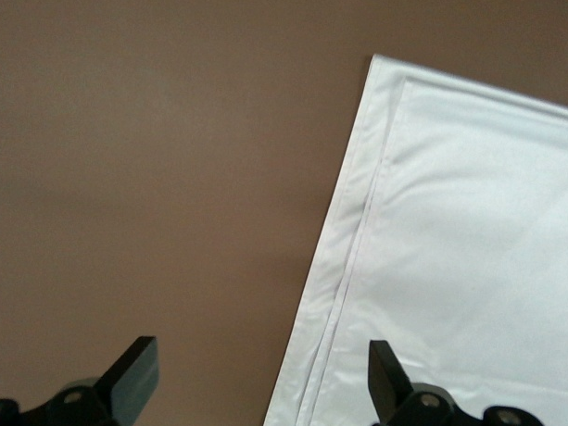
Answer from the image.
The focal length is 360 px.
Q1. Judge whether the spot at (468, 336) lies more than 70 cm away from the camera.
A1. no

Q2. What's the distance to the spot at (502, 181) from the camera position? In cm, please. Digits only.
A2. 44.4

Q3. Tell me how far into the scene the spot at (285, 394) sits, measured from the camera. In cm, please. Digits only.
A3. 48.1

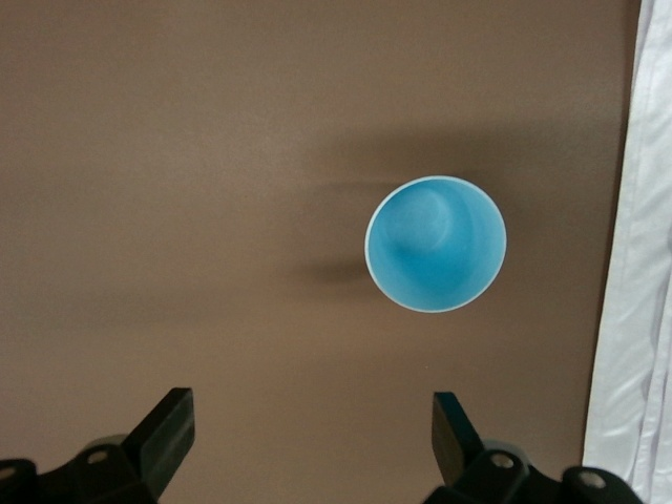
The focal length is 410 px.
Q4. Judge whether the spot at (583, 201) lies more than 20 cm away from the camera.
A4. yes

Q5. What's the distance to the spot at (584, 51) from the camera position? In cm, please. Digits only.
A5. 27.0

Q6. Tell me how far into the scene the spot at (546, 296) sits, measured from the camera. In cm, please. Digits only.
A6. 31.2

